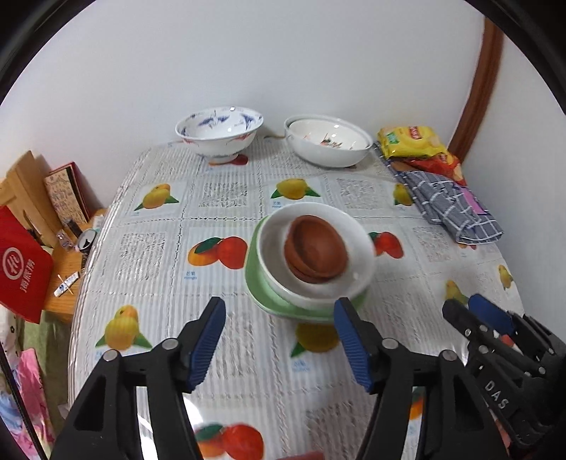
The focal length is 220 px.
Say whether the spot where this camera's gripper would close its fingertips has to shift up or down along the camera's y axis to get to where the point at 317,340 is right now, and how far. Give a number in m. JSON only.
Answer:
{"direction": "down", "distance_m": 0.072}

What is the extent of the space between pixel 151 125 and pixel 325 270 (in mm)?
547

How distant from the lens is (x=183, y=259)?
0.913 feet

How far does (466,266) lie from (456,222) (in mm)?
96

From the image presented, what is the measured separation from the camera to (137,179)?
375 mm

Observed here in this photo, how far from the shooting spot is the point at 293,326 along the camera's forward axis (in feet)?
0.781

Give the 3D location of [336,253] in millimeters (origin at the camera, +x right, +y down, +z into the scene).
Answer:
(63, 8, 237)

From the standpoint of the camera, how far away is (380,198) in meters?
0.395

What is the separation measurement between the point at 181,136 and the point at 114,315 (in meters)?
0.318

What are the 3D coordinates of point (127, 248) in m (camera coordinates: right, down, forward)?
(-0.233, 0.004, 0.276)

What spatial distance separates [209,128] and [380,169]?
41.8cm

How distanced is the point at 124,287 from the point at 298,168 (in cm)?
37.7

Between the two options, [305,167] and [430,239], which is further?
[305,167]

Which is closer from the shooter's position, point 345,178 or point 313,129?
point 345,178

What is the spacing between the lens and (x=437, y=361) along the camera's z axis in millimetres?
63

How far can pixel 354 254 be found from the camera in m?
0.237

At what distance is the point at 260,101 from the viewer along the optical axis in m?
0.443

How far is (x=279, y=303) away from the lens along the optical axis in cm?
21.1

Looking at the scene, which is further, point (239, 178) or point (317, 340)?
point (239, 178)

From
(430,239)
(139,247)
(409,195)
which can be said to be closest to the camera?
(139,247)

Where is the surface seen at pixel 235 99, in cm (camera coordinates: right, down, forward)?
(-10.7, -35.1, 42.9)

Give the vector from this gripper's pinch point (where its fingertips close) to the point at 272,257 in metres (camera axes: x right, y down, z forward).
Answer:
(-0.007, -0.024, 0.082)

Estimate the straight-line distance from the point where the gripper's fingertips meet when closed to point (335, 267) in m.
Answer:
0.113

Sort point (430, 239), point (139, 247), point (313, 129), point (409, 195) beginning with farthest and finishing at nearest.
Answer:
point (313, 129)
point (409, 195)
point (430, 239)
point (139, 247)

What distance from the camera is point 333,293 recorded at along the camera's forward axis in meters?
0.210

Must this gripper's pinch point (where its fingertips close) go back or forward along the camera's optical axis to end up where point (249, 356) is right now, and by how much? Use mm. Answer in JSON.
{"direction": "forward", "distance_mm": 82}

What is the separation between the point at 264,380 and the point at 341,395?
0.284ft
